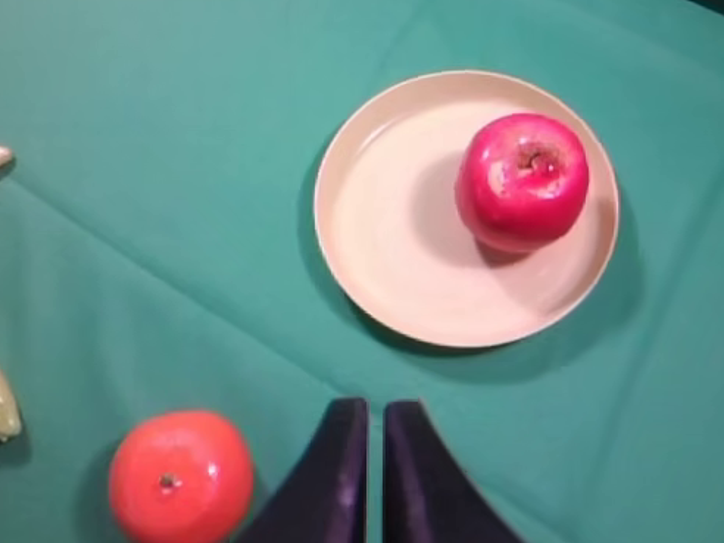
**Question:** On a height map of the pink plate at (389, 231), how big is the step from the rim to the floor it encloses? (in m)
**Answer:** 0.016

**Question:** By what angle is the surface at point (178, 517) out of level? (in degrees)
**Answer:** 23

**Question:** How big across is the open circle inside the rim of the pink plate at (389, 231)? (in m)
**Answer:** 0.177

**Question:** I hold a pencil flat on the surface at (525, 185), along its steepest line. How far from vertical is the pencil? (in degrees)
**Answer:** 83

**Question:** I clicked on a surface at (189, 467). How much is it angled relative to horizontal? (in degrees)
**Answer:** 14

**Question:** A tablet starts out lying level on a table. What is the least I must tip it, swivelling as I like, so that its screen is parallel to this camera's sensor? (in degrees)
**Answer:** 18

